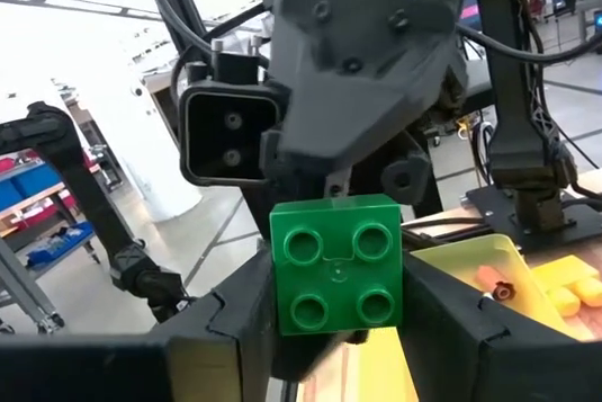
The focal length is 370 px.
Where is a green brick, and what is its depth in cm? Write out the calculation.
Location: (337, 264)
Edges: (274, 270), (402, 258)
Apparent size = √((402 − 274)² + (270 − 258)²) = 129 px
Physical size ≈ 3.2 cm
Depth = focal length × physical size / apparent size = 370 × 3.2 / 129 = 9.2 cm
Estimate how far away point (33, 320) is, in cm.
283.2
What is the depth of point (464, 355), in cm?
6.5
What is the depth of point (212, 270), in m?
2.885
